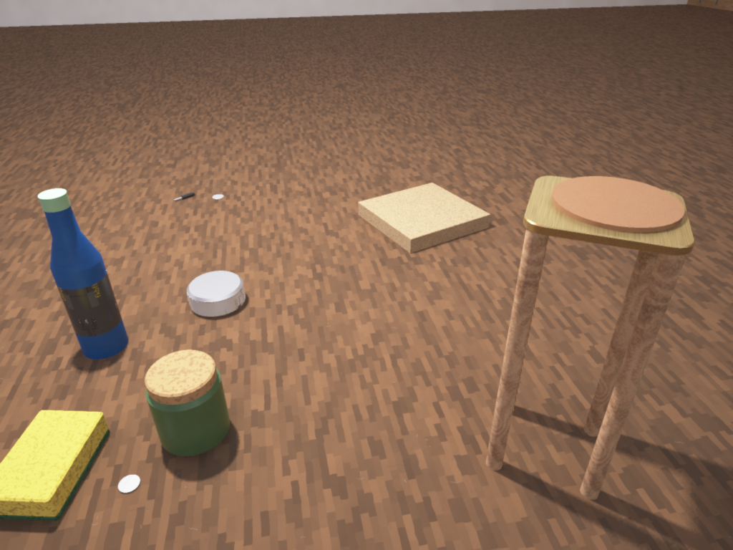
Operator: How far away does the spot at (x=227, y=179) sit from the point where this was shot? Tell me briefly.
Robot: 1.256 m from the camera.
Operator: Tell me the distance from the camera to the jar located at (x=187, y=402). Tell me briefly.
Robot: Close to 0.544 m.
Operator: Need depth of the box located at (x=423, y=216) from the camera. Tell me briefly.
Robot: 1.013 m.
